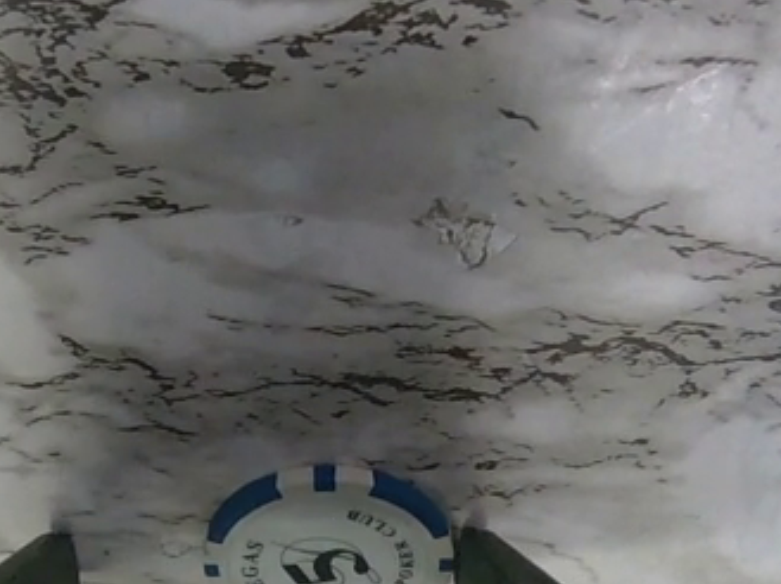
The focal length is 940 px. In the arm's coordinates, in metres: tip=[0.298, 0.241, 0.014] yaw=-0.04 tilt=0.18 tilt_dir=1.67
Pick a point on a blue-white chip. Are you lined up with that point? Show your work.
Blue-white chip: at (316, 551)
Going straight down, the gripper lands at: (267, 550)
Gap right in the picture ≈ 0.008 m
Gap up in the picture ≈ 0.002 m
Picture right, in the arm's axes = (cos(yaw), sin(yaw)) = (cos(-0.04), sin(-0.04)) = (0.999, -0.040)
Picture up, in the arm's axes = (-sin(yaw), cos(yaw)) = (0.040, 0.999)
Move = gap right × picture right + gap up × picture up = 0.008 × (0.999, -0.040) + 0.002 × (0.040, 0.999) = (0.008, 0.002) m
Target = tip + move = (0.298, 0.241) + (0.008, 0.002) = (0.306, 0.243) m
Length of the move = √(0.008² + 0.002²) = 0.008 m
Lined up (within 0.02 m)? 0.008 < 0.02, so yes
